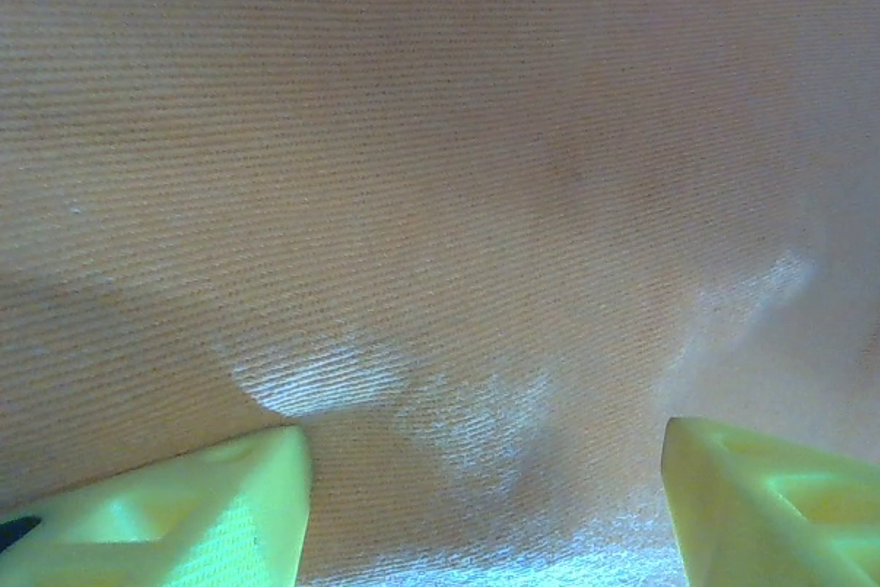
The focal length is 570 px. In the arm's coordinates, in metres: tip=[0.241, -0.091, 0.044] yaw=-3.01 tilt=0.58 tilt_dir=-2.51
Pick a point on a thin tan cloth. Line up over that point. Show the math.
Thin tan cloth: pixel (475, 184)
Spot straight below the gripper: (468, 440)
Error right in the image ≈ 0.003 m
Error up in the image ≈ 0.043 m
Image right, in the arm's axes = (cos(yaw), sin(yaw)) = (cos(-3.01), sin(-3.01)) = (-0.991, -0.131)
Image up, in the arm's axes = (-sin(yaw), cos(yaw)) = (0.131, -0.991)
Move = error right × image right + error up × image up = 0.003 × (-0.991, -0.131) + 0.043 × (0.131, -0.991) = (0.003, -0.043) m
New position = tip + move = (0.241, -0.091) + (0.003, -0.043) = (0.244, -0.134) m
Distance to move = √(0.003² + (-0.043)²) = 0.043 m
Lined up before the move (within 0.02 m)? 0.043 ≥ 0.02, so no
